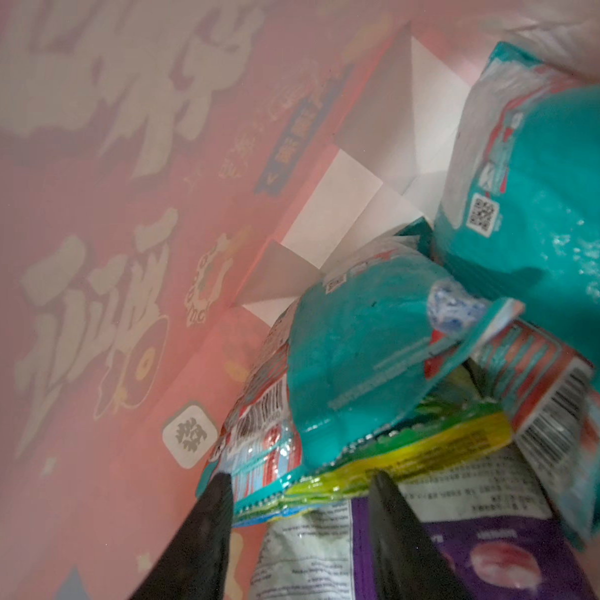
Would the purple pack located at 470,556 have to move leftward in the picture to reach its centre?

yes

Drag the purple pack located at 470,556 horizontally toward the nearest side edge of the frame. Which of its sides is at the front, left or right?

right

